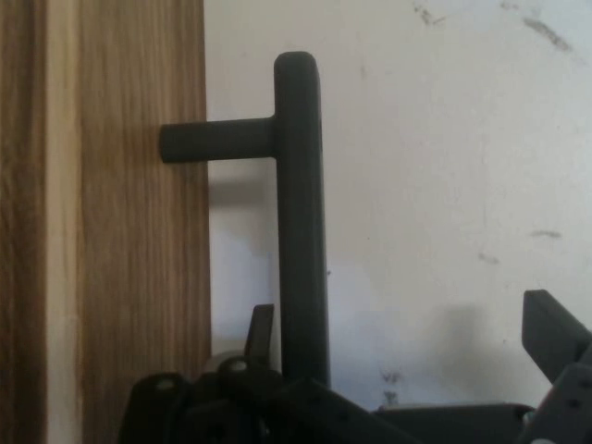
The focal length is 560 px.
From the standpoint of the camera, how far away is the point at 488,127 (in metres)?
0.242

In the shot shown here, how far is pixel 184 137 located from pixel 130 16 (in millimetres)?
41

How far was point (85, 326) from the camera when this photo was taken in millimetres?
144

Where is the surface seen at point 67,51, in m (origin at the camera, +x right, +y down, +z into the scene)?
(-0.059, -0.044, 0.145)

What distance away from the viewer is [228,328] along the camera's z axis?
0.253m

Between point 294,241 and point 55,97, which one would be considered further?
point 294,241

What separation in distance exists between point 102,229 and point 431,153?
14.8cm

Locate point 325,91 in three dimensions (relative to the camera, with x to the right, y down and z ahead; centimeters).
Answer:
(1.3, -5.9, 25.4)

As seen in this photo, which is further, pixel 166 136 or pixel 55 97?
pixel 166 136

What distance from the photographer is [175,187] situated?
0.694 feet

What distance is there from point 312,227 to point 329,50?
0.107 m

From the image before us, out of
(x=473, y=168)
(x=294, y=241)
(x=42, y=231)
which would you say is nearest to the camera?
(x=42, y=231)

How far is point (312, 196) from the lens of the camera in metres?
0.184

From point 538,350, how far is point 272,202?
0.429ft

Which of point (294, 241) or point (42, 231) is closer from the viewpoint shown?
point (42, 231)

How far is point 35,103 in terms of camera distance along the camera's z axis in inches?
5.37

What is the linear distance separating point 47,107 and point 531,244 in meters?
0.191

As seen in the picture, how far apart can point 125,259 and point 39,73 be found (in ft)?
0.187

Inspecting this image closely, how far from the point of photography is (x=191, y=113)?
0.236 m

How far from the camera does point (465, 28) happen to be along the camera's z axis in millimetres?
246

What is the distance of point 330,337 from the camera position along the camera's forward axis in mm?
246

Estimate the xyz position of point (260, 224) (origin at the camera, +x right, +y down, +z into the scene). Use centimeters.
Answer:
(-1.7, 0.1, 25.5)

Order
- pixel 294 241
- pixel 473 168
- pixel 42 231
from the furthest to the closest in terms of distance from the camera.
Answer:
pixel 473 168 → pixel 294 241 → pixel 42 231
